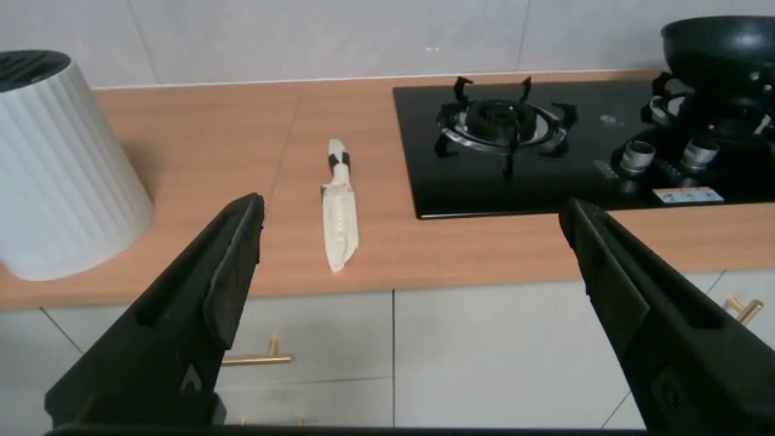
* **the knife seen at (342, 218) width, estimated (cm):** 4
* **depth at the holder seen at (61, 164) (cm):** 38
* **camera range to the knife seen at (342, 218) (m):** 0.46
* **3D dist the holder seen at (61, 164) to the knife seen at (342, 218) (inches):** 11
